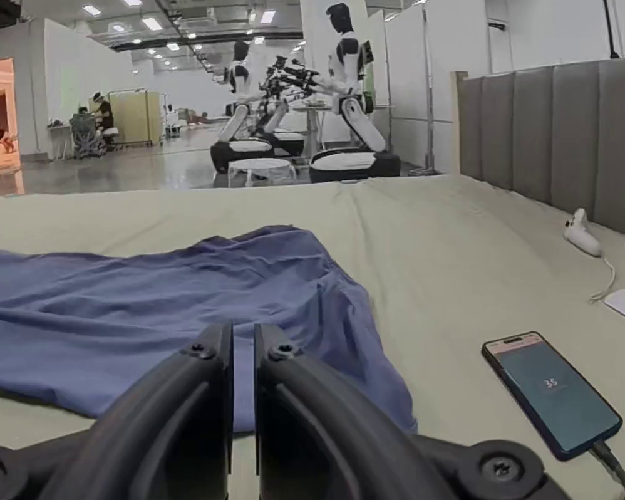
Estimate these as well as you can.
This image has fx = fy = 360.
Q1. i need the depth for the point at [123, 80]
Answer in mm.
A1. 6798 millimetres.

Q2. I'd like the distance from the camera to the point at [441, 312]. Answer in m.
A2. 0.427 metres.

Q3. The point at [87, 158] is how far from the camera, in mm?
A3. 5913 millimetres.

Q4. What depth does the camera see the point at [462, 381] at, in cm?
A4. 31.4 centimetres.

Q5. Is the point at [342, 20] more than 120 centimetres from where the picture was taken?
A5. Yes.

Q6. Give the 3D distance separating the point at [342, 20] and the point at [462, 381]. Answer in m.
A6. 2.819 metres.

